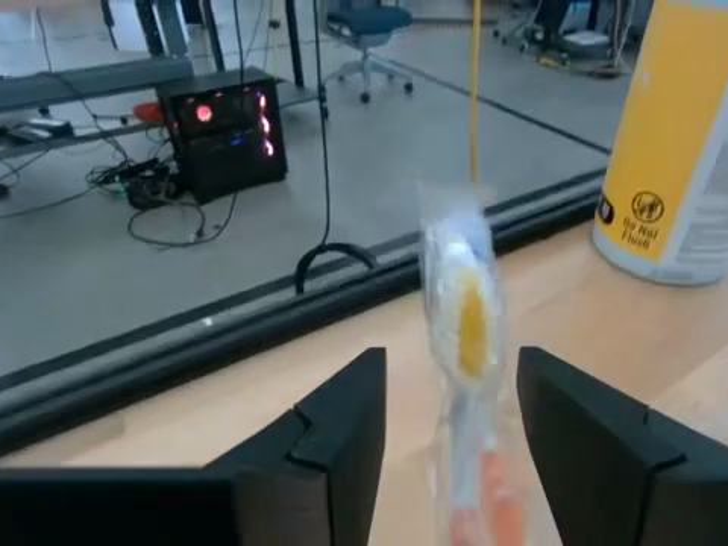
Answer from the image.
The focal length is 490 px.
**what is the distance from camera to the surface at (316, 137) minus the distance to the surface at (52, 360)
Reply in plain English.**
by 134.2 centimeters

**Give me the range from the camera to the surface at (320, 457). Reply in plain English.**
It's about 6.2 centimeters away.

**If I'm looking through this camera, how far away is the surface at (240, 153)? Reply in plain English.**
228.0 centimeters or so.

**What is the depth value of the surface at (149, 487)? Reply in plain English.**
Around 3.7 centimeters.

**From this vantage point, how far off is the surface at (642, 76)? Reply in plain English.**
That's 31.3 centimeters.

**Depth of the surface at (481, 282) from the viewer? Reply in plain English.**
Around 10.7 centimeters.

